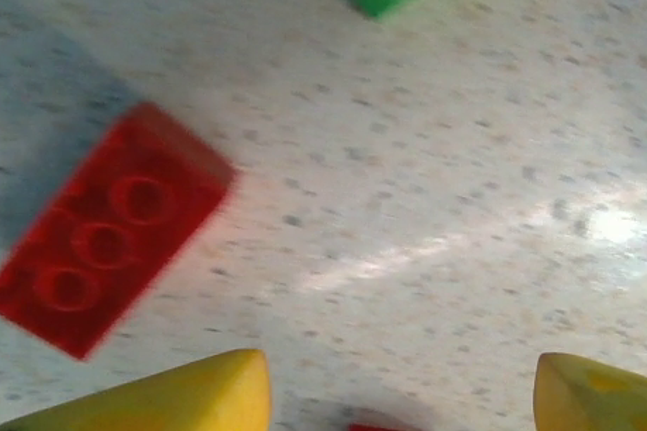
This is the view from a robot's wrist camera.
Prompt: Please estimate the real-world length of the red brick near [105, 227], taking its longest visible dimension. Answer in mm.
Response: 67 mm

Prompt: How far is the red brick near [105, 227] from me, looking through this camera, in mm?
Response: 136 mm

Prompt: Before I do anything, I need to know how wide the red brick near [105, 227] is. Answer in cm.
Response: 3.0 cm

